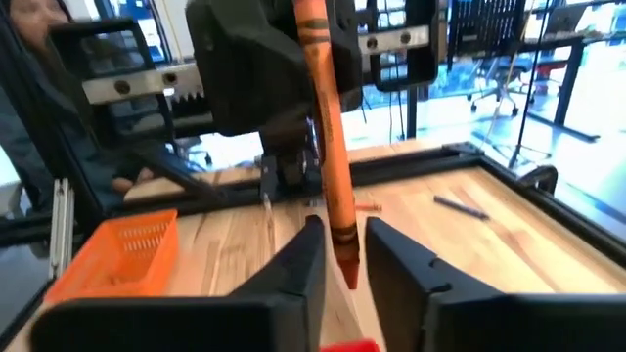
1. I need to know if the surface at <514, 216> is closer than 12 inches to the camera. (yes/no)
No
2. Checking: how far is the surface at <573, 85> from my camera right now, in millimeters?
2754 millimeters
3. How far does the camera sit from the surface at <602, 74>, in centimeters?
355.2 centimeters
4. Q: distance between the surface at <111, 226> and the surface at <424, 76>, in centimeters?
49.3 centimeters
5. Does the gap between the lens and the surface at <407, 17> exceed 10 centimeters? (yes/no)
Yes
